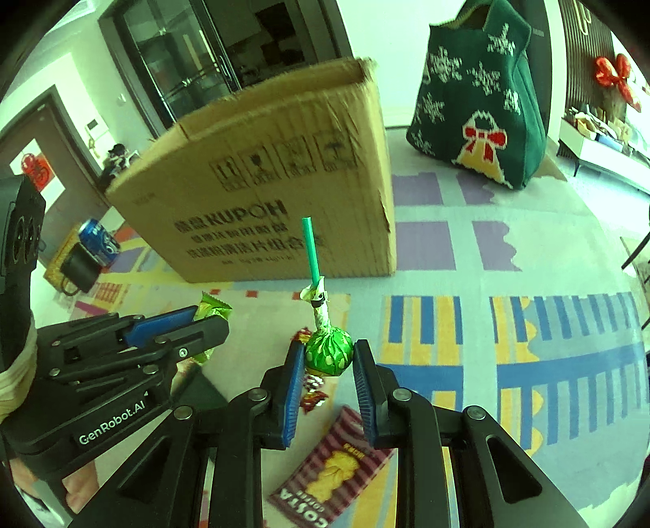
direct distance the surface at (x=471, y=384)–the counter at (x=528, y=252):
5.3 in
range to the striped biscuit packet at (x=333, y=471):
4.6 in
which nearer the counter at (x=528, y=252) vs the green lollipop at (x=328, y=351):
The green lollipop
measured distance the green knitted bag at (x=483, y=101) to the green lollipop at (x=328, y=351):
10.4 in
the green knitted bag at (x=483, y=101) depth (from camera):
6.4 in
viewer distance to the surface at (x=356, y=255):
7.0 in
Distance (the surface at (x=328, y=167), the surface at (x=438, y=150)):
8.4 in
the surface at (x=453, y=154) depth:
9.3 in
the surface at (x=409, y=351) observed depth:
6.3 in
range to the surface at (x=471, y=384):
5.3 in
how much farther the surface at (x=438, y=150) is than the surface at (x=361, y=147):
5.8 in
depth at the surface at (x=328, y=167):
4.6 in
